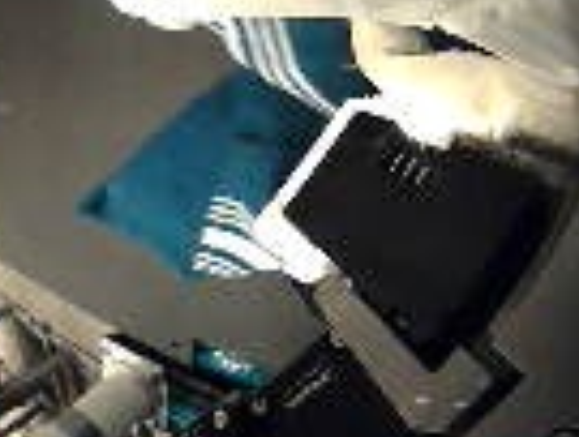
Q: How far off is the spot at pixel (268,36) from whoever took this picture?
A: 14.9 cm.
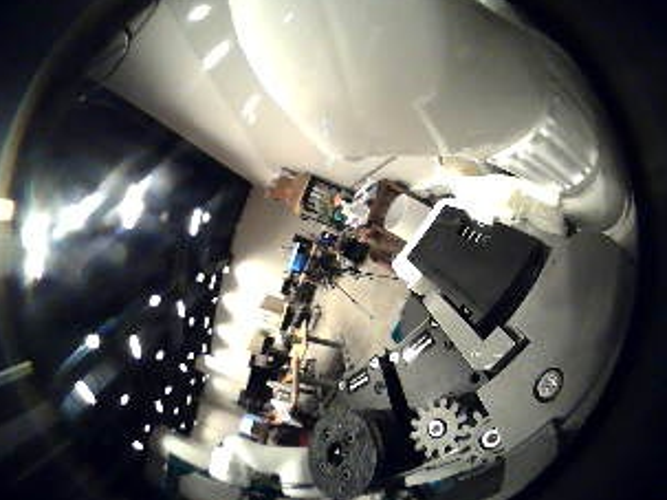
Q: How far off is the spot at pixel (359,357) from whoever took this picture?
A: 194.9 cm.
